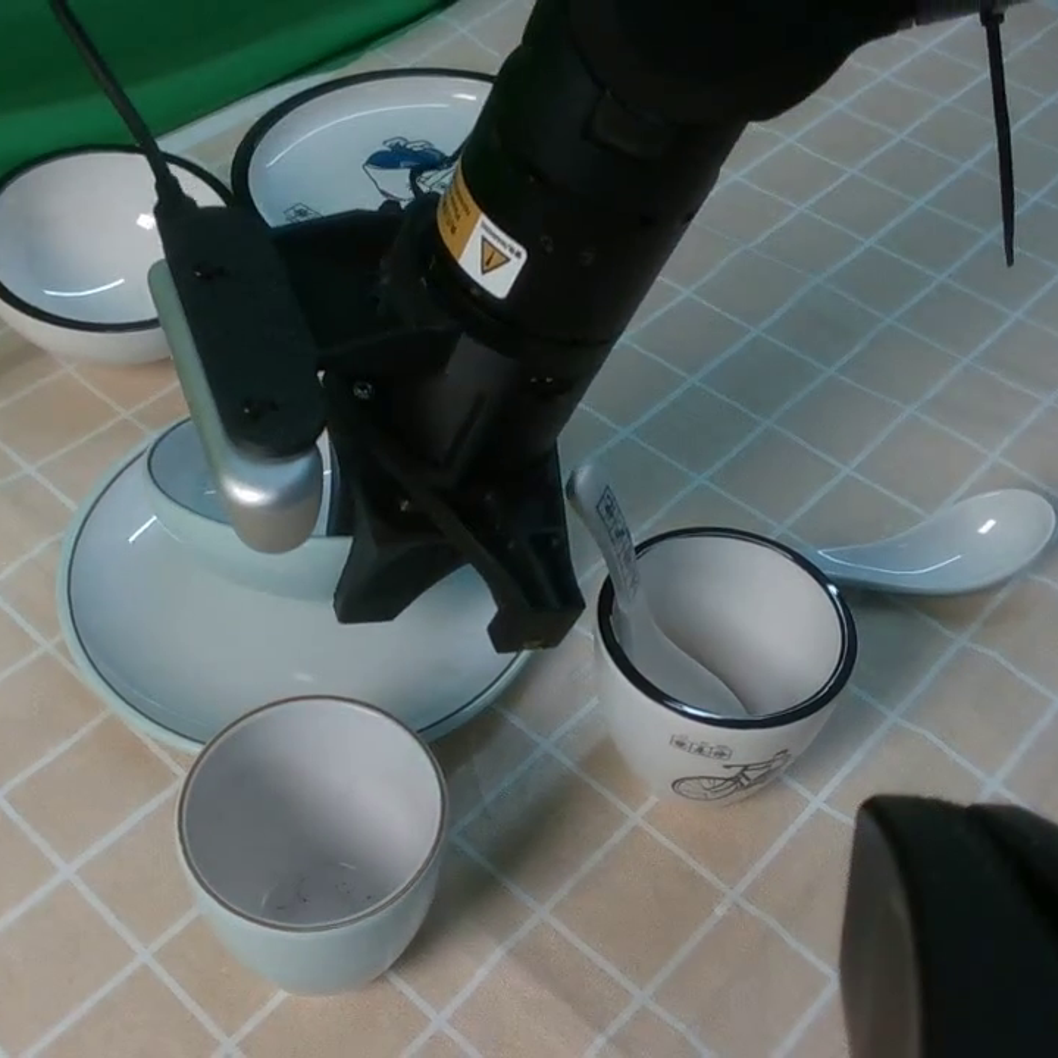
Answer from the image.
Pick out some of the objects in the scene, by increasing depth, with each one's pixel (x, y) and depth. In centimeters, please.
white spoon: [588, 490], 38.2 cm
white cup: [312, 830], 40.8 cm
white black-rimmed cup: [748, 607], 43.5 cm
white plate: [178, 650], 47.0 cm
white spoon: [979, 542], 50.8 cm
white plate: [360, 141], 69.1 cm

